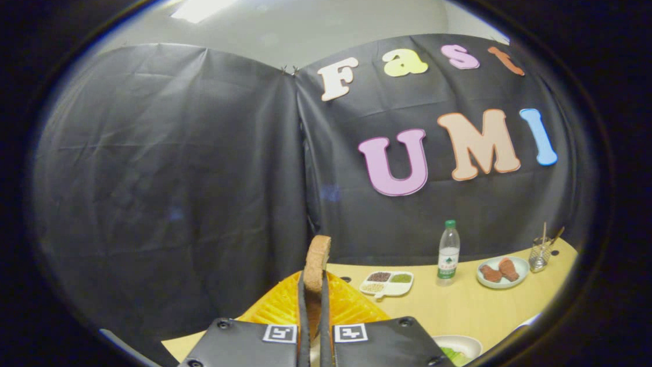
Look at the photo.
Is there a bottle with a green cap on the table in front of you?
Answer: Yes, a bottle with a green cap is standing on the table.
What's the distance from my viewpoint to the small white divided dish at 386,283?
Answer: 50.3 cm
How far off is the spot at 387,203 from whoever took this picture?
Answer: 87.3 cm
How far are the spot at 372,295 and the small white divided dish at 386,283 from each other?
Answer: 6.7 cm
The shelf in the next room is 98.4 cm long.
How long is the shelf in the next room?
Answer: The shelf in the next room is 98.4 cm long.
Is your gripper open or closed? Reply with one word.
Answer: Closed
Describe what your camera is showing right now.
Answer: A gripper holds a brown, bread-like slice in front of a light wooden table with dishes and a bottle, and colourful letters hang on a black curtain behind it.
